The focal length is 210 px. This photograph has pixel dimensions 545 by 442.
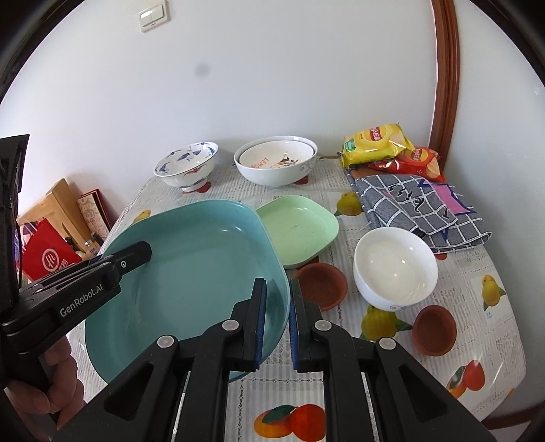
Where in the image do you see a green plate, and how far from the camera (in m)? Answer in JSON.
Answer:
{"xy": [299, 231], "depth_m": 0.370}

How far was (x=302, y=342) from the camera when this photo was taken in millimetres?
70

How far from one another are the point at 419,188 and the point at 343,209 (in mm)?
174

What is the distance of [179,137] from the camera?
1.786 ft

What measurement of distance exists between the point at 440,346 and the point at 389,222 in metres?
0.208

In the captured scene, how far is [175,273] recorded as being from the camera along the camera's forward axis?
0.487ft

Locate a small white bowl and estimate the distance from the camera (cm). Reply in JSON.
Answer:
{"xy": [394, 268], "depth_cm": 27.0}

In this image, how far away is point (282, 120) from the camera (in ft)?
1.718

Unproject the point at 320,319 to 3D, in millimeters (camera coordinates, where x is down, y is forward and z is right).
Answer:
(37, 83, 19)

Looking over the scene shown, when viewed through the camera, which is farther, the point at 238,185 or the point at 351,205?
the point at 238,185

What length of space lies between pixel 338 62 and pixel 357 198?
376 mm

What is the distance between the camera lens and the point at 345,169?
1.635 feet

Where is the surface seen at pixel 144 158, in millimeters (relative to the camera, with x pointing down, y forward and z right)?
(-250, 583, -453)

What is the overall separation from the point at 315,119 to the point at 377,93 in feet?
0.678

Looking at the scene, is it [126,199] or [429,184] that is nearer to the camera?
[429,184]

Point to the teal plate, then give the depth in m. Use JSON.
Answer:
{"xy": [190, 272], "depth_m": 0.148}

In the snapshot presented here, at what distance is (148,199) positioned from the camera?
0.517 metres

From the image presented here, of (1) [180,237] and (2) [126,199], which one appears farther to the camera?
(2) [126,199]

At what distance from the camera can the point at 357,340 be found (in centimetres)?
6.9

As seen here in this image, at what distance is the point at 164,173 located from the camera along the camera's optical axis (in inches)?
19.66
